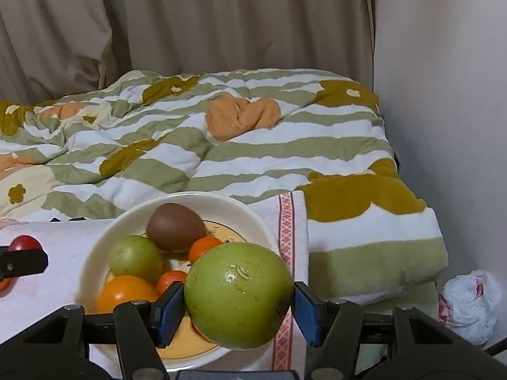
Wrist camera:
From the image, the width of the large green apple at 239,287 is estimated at 46 mm.
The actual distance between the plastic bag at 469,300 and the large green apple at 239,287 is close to 599 mm.
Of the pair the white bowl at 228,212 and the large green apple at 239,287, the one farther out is the white bowl.
